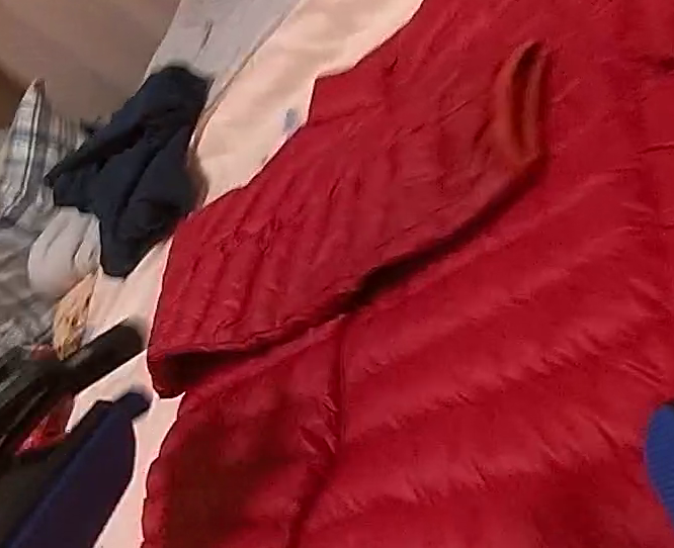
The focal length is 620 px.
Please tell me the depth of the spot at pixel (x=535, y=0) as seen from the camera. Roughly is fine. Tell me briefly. It's 0.32 meters away.
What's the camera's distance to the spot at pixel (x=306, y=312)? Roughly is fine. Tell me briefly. I'd estimate 0.35 meters.
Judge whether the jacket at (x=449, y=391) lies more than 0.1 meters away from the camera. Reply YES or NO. YES
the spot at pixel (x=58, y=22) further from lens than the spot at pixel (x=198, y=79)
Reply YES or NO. YES
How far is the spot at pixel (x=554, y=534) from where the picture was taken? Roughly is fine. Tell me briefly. I'd say 0.16 meters.
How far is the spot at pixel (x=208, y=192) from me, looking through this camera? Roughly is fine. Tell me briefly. 0.81 meters.
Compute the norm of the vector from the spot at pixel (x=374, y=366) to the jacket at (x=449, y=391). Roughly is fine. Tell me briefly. Around 0.05 meters.
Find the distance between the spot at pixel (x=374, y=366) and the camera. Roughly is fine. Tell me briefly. That's 0.28 meters.
